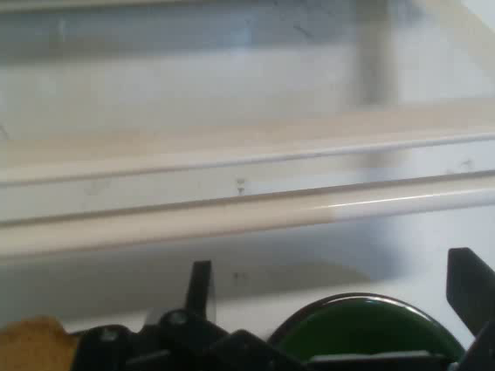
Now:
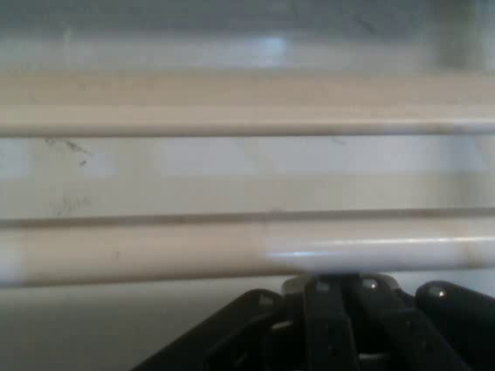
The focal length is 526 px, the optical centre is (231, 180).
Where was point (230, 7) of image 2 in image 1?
[200, 24]
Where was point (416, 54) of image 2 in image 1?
[342, 53]
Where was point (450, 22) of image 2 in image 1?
[368, 25]
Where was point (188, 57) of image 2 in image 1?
[171, 65]
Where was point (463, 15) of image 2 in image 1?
[378, 18]
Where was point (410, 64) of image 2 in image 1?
[337, 61]
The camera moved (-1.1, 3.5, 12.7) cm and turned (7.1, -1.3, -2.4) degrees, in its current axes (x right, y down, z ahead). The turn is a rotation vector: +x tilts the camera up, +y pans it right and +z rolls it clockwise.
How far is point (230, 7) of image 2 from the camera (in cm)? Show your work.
In image 1: (200, 24)
Lens distortion: small
With the camera's turn undone = (200, 24) rotated by (-7.1, 1.3, 2.4) degrees = (218, 92)
Disparity in y = 92 − 7 = 85 px
Pixels from centre = 92 − 180 = -88 px
Depth = (focal length × move down − pixels from centre × move ahead) ÷ disparity = (526 × 3.5 − (-88) × 12.7) ÷ 85 = (1841 − (-1117.6)) ÷ 85 = 2958.6 ÷ 85 = 34.8 cm
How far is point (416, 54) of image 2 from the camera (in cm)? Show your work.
In image 1: (342, 53)
Lens distortion: small
With the camera's turn undone = (342, 53) rotated by (-7.1, 1.3, 2.4) degrees = (356, 125)
Disparity in y = 125 − 54 = 71 px
Pixels from centre = 125 − 180 = -55 px
Depth = (focal length × move down − pixels from centre × move ahead) ÷ disparity = (526 × 3.5 − (-55) × 12.7) ÷ 71 = (1841 − (-698.5)) ÷ 71 = 2539.5 ÷ 71 = 35.8 cm
